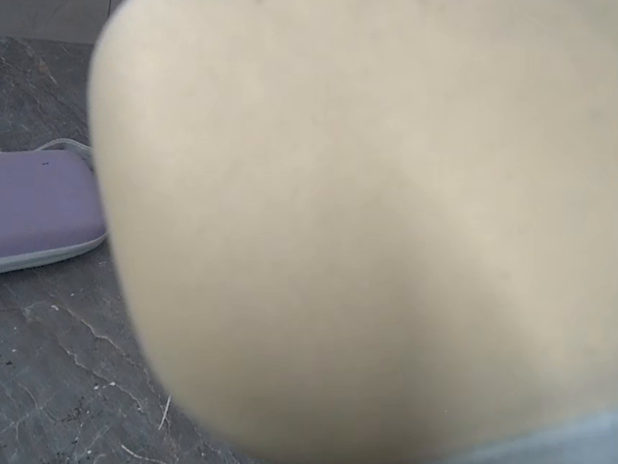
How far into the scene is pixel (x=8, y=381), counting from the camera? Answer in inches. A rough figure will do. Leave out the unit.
10
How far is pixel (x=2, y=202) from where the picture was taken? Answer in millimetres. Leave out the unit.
291
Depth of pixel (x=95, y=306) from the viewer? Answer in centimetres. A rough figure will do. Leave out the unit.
32
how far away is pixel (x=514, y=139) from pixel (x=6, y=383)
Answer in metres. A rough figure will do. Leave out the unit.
0.29
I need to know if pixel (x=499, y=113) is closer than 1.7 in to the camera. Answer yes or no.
No
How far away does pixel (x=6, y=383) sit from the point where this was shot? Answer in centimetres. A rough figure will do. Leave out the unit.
26
